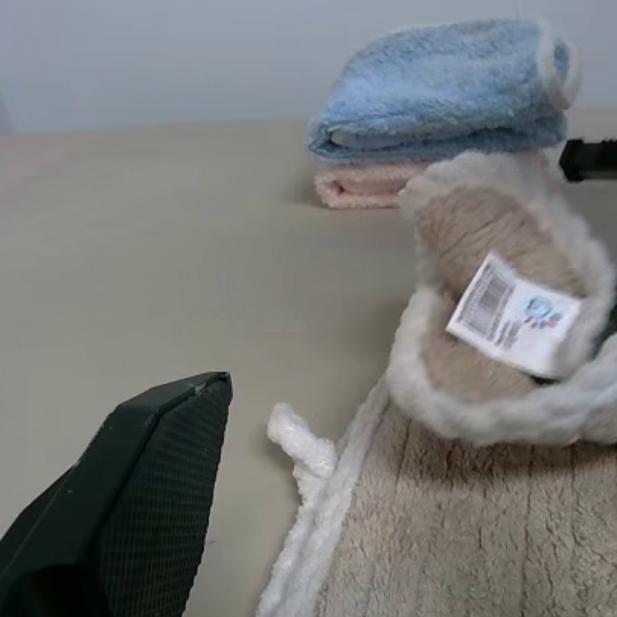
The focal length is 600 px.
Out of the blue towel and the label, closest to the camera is the label.
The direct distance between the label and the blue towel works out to 8.9in.
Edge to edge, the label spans 1.2in.
